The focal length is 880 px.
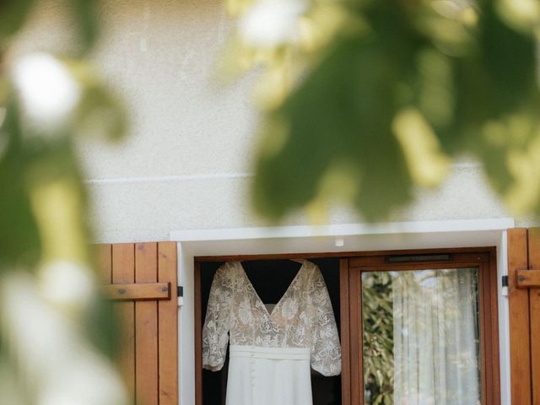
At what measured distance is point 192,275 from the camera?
5.05 m

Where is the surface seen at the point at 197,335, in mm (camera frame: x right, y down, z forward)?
(-434, 800, 5301)

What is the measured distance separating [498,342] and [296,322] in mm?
1234

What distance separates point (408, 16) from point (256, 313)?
4.92 m

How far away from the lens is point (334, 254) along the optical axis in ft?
16.6

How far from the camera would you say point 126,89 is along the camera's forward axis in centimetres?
65

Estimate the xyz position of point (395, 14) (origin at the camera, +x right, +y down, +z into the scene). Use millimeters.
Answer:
(92, -138, 646)

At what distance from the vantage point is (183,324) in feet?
15.6

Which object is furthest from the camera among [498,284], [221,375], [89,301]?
[221,375]

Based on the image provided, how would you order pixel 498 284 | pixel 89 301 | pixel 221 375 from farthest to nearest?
pixel 221 375 → pixel 498 284 → pixel 89 301

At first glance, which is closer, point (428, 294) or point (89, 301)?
point (89, 301)

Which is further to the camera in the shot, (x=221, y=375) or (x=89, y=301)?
(x=221, y=375)

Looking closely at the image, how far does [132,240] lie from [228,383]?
3.98 ft

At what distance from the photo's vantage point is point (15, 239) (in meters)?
0.59

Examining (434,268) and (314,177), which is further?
(434,268)

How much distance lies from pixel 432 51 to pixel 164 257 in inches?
160

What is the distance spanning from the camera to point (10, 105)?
61 cm

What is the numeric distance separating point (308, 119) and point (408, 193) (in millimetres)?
91

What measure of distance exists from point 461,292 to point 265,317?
1228 mm

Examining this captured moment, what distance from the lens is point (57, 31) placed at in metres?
0.62

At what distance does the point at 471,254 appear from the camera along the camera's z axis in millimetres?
5023

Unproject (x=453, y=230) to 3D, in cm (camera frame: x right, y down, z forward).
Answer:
(94, 14, 452)

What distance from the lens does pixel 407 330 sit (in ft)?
16.6
